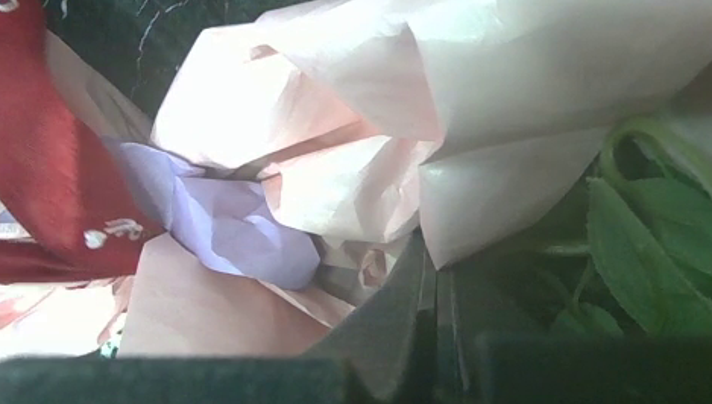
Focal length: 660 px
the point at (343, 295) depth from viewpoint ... 15.2 cm
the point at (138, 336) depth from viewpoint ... 13.8 cm
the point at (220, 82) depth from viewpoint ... 12.8 cm
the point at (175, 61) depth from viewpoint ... 18.0 cm
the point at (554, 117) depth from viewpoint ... 8.6 cm
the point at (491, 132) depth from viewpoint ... 8.9 cm
